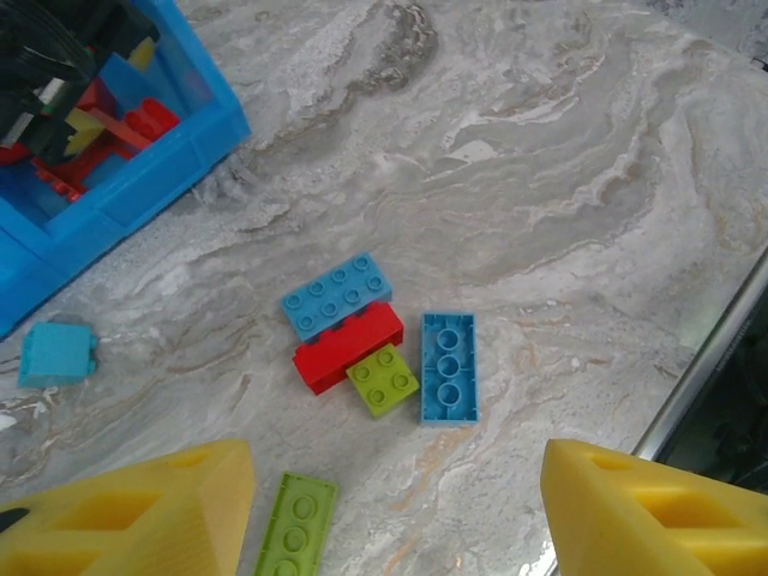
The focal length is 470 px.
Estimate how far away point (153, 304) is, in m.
0.309
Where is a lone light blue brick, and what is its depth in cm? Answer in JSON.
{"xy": [57, 355], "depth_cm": 27.2}
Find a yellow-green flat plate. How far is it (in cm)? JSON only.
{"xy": [295, 523], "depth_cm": 25.0}
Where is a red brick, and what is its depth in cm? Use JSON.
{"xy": [348, 347], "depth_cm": 26.5}
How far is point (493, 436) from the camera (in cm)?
27.5
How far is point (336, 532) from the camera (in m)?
0.256
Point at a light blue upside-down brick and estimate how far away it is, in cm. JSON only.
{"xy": [449, 367], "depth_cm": 27.7}
